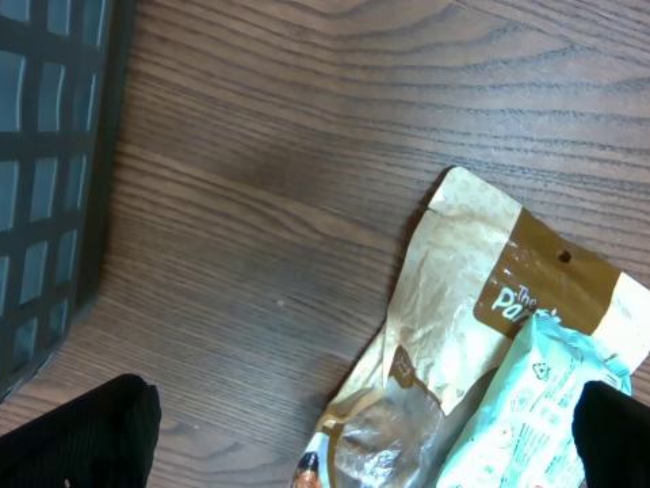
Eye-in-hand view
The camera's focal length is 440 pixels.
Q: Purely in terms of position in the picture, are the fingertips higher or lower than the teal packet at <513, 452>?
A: In the picture, the fingertips appear higher than the teal packet at <513, 452>.
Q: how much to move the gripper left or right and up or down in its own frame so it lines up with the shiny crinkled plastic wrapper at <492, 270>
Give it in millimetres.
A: Shift 66 millimetres right and 36 millimetres down.
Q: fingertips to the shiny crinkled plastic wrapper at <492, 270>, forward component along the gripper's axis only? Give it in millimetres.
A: Approximately 121 millimetres.
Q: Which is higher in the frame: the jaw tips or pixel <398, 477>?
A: In the frame, the jaw tips appear higher than pixel <398, 477>.
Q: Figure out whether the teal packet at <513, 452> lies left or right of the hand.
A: Right!
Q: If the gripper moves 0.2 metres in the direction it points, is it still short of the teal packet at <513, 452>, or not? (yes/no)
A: no
